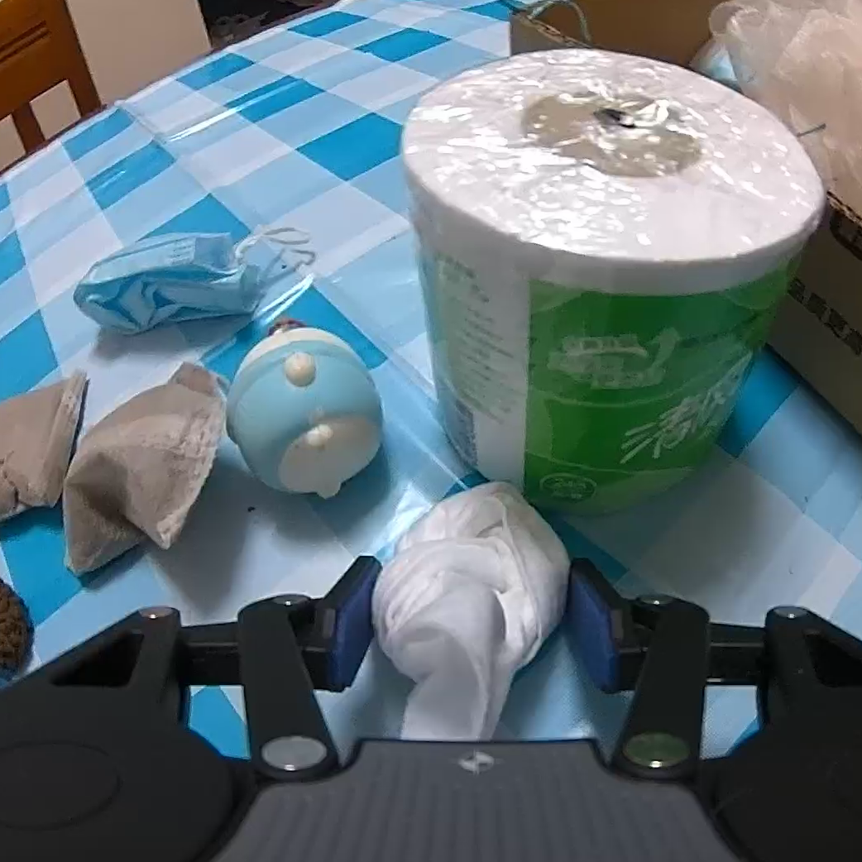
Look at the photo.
Operator: 100 mm wide hole, the blue plush toy pass or not
Robot: Yes
Operator: Compare the face mask with the wrapped toilet roll: which one is closer to the camera?
Robot: wrapped toilet roll
Operator: how far away is the bunched white cloth from the camera in this shot
(Unit: millimeters) Digits only.
Robot: 117
Operator: distance between the blue plush toy at column 305, row 420 and the face mask at column 169, row 284? (Unit: millimeters) Digits only.
Robot: 106
